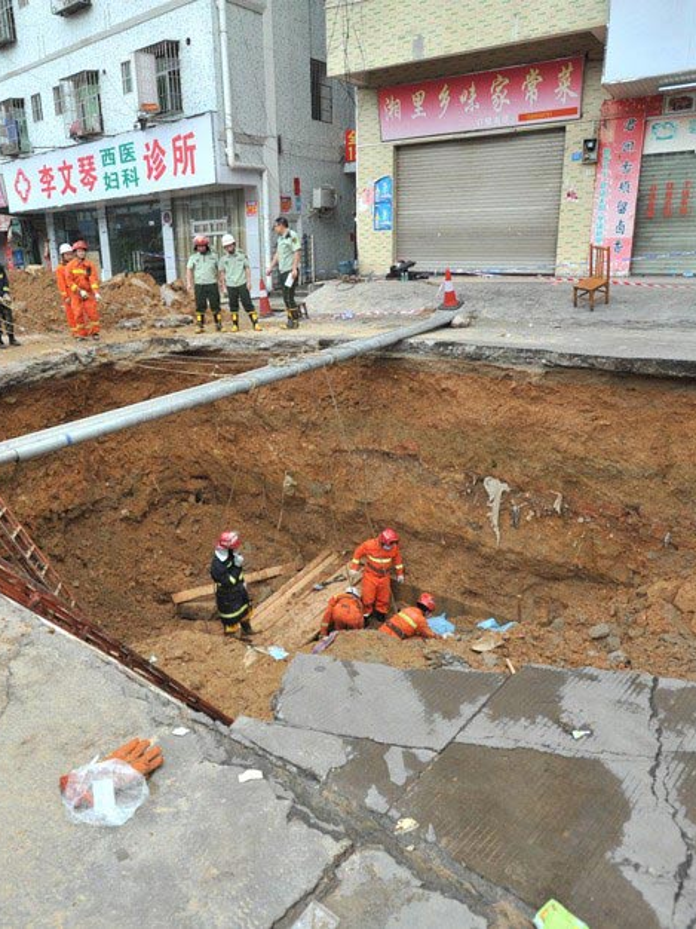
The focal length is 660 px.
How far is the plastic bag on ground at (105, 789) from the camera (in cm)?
235.2
